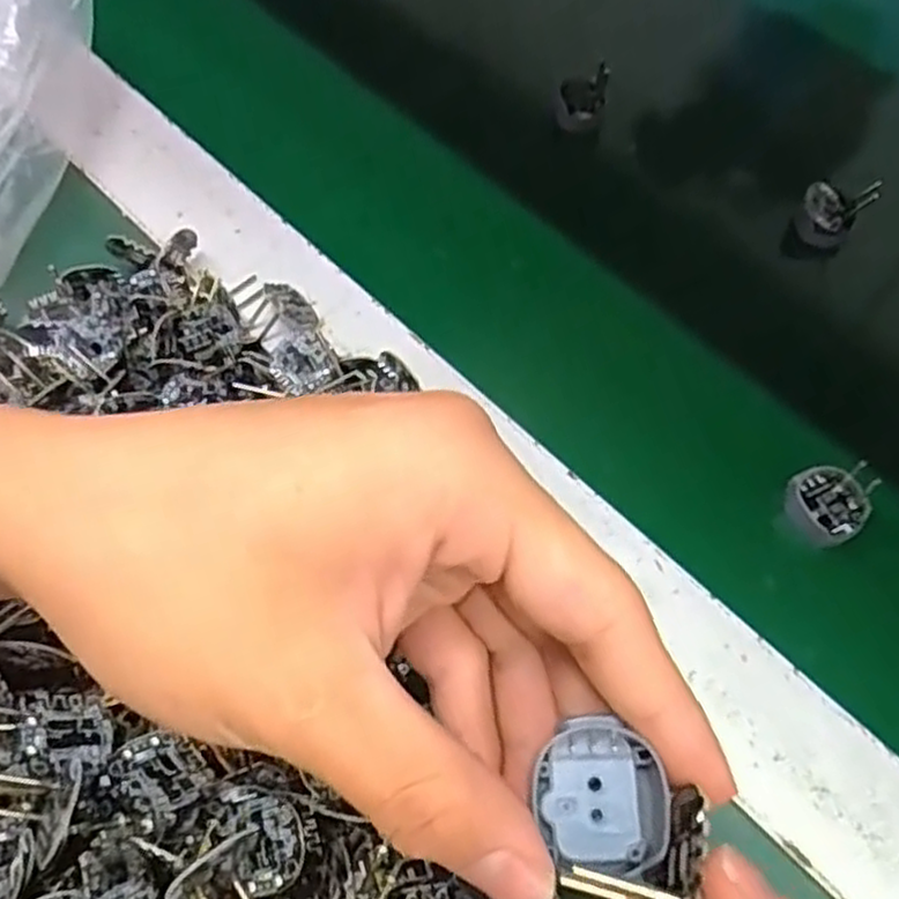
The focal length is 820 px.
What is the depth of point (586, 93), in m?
0.403
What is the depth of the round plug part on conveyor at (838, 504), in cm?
31.3
